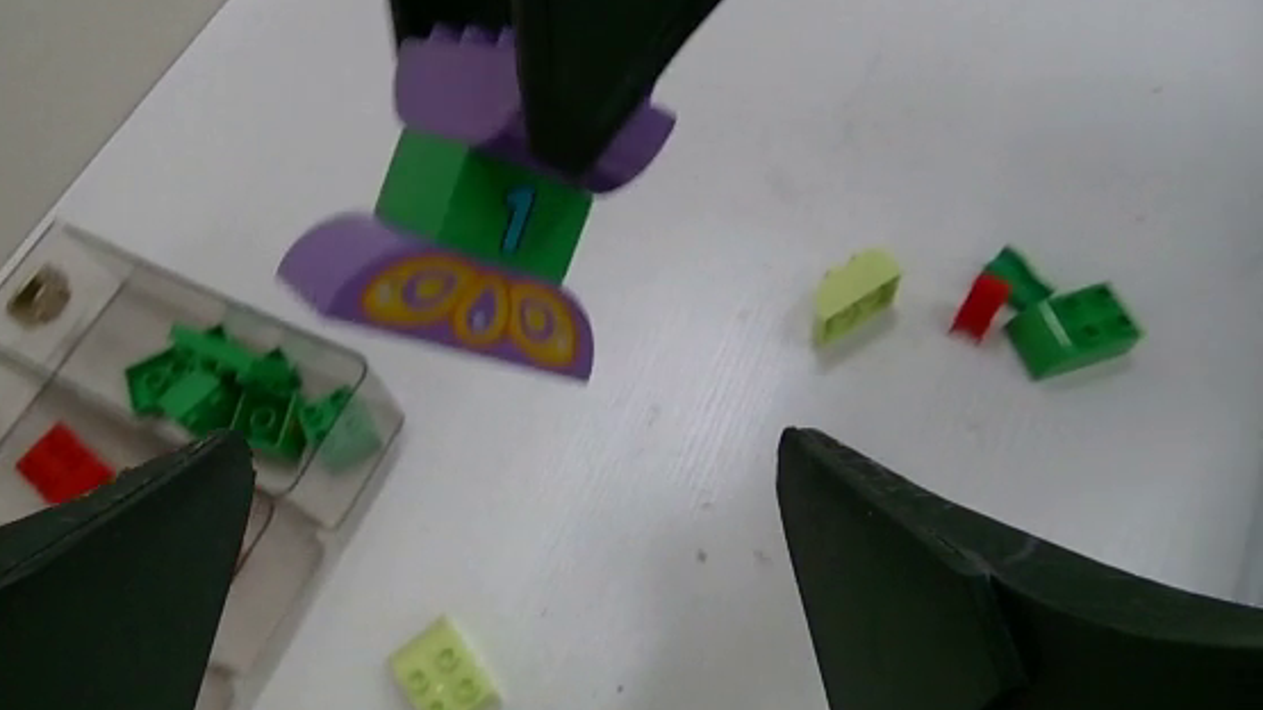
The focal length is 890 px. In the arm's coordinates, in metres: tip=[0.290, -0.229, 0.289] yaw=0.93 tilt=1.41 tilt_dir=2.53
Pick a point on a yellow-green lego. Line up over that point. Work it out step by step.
Yellow-green lego: pixel (440, 674)
Going straight down, the gripper lands at: (659, 702)
Error right in the image ~ -0.095 m
Error up in the image ~ 0.012 m
Image right, in the arm's axes = (cos(yaw), sin(yaw)) = (cos(0.93), sin(0.93)) = (0.598, 0.802)
Image up, in the arm's axes = (-sin(yaw), cos(yaw)) = (-0.802, 0.598)
Move = error right * image right + error up * image up = -0.095 * (0.598, 0.802) + 0.012 * (-0.802, 0.598) = (-0.066, -0.069) m
Target = tip + move = (0.290, -0.229) + (-0.066, -0.069) = (0.224, -0.298) m
Distance to move = sqrt((-0.066)**2 + (-0.069)**2) = 0.095 m
Lined up before the move (within 0.02 m)? 0.095 >= 0.02, so no
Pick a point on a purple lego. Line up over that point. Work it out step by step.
Purple lego: pixel (356, 269)
Going straight down, the gripper lands at: (659, 702)
Error right in the image ~ -0.026 m
Error up in the image ~ 0.033 m
Image right, in the arm's axes = (cos(yaw), sin(yaw)) = (cos(0.93), sin(0.93)) = (0.598, 0.802)
Image up, in the arm's axes = (-sin(yaw), cos(yaw)) = (-0.802, 0.598)
Move = error right * image right + error up * image up = -0.026 * (0.598, 0.802) + 0.033 * (-0.802, 0.598) = (-0.042, -0.001) m
Target = tip + move = (0.290, -0.229) + (-0.042, -0.001) = (0.248, -0.230) m
Distance to move = sqrt((-0.042)**2 + (-0.001)**2) = 0.042 m
Lined up before the move (within 0.02 m)? 0.042 >= 0.02, so no
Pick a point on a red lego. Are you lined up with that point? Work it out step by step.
Red lego: pixel (62, 469)
Going straight down, the gripper lands at: (659, 702)
Error right in the image ~ -0.293 m
Error up in the image ~ 0.116 m
Image right, in the arm's axes = (cos(yaw), sin(yaw)) = (cos(0.93), sin(0.93)) = (0.598, 0.802)
Image up, in the arm's axes = (-sin(yaw), cos(yaw)) = (-0.802, 0.598)
Move = error right * image right + error up * image up = -0.293 * (0.598, 0.802) + 0.116 * (-0.802, 0.598) = (-0.268, -0.166) m
Target = tip + move = (0.290, -0.229) + (-0.268, -0.166) = (0.022, -0.395) m
Distance to move = sqrt((-0.268)**2 + (-0.166)**2) = 0.315 m
Lined up (within 0.02 m)? 0.315 >= 0.02, so no
